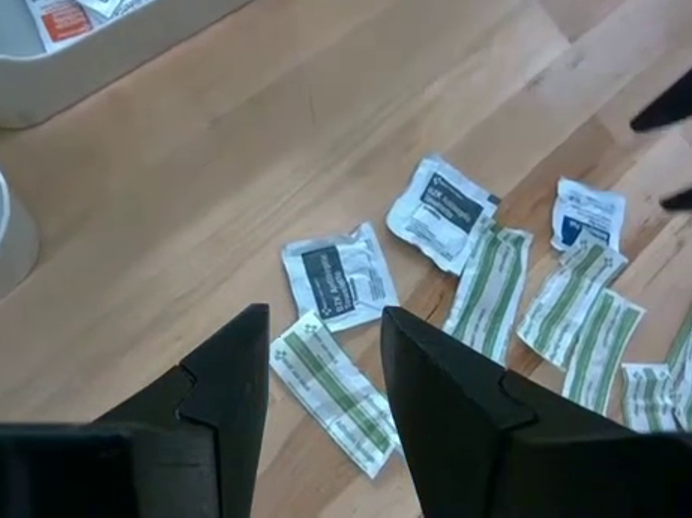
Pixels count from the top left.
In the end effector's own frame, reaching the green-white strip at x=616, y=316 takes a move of 193 mm right, 82 mm down and 169 mm forward.
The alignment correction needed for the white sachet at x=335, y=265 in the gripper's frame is 17 mm right and 39 mm down.
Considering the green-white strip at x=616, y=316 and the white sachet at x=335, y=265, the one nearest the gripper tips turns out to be the white sachet.
